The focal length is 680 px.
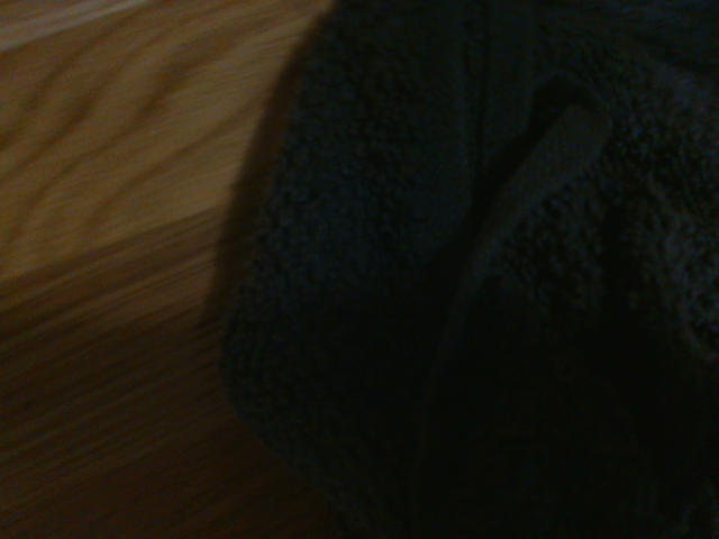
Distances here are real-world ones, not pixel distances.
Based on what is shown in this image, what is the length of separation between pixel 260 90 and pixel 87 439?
0.289 ft

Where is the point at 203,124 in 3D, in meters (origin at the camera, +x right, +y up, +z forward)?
(-0.036, 0.032, 0.156)

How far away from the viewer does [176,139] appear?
15.6 centimetres

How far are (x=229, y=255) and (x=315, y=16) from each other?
0.194 ft

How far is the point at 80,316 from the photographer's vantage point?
6.05 inches

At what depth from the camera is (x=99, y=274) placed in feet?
0.506

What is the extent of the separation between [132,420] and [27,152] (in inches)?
2.53

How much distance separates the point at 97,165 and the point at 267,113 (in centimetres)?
4.0

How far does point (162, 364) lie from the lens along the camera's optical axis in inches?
6.12

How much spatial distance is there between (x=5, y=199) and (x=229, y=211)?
0.160 feet

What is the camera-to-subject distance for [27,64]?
0.500 feet

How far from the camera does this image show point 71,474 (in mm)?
154

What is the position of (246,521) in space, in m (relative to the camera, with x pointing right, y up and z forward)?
(-0.026, -0.059, 0.157)

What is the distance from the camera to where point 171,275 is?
0.156m

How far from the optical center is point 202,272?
15.6 cm

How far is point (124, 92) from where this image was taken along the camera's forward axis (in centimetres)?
15.5

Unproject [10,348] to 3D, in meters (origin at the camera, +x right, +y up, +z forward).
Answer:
(-0.077, -0.019, 0.152)

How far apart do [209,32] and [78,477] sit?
0.105 metres
